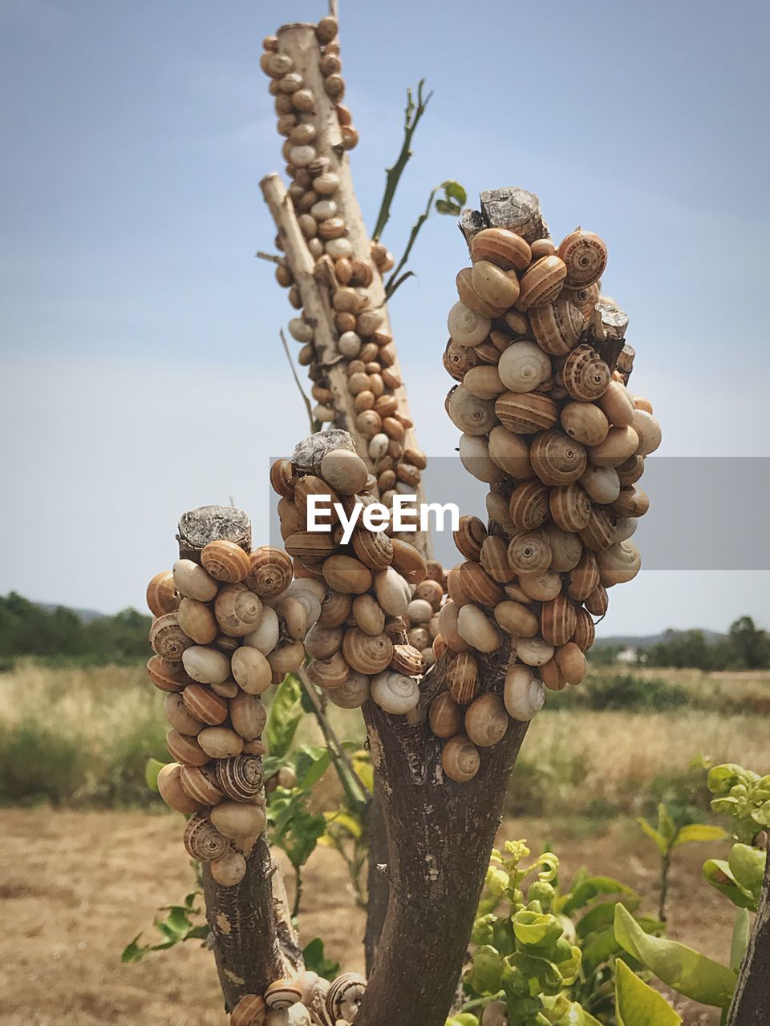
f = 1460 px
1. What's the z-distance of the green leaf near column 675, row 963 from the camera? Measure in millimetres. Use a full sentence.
From the lens, the green leaf near column 675, row 963 is about 579 millimetres away.
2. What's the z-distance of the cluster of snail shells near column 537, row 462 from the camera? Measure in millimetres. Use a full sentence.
From the lens, the cluster of snail shells near column 537, row 462 is about 447 millimetres away.
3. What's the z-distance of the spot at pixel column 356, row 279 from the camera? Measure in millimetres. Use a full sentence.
From the lens, the spot at pixel column 356, row 279 is about 718 millimetres away.
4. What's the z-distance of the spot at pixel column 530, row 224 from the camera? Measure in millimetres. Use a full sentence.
From the lens, the spot at pixel column 530, row 224 is about 448 millimetres away.
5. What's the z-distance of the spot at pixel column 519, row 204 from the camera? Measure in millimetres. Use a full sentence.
From the lens, the spot at pixel column 519, row 204 is about 448 millimetres away.
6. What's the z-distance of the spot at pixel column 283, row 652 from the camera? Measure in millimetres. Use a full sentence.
From the lens, the spot at pixel column 283, row 652 is about 467 millimetres away.
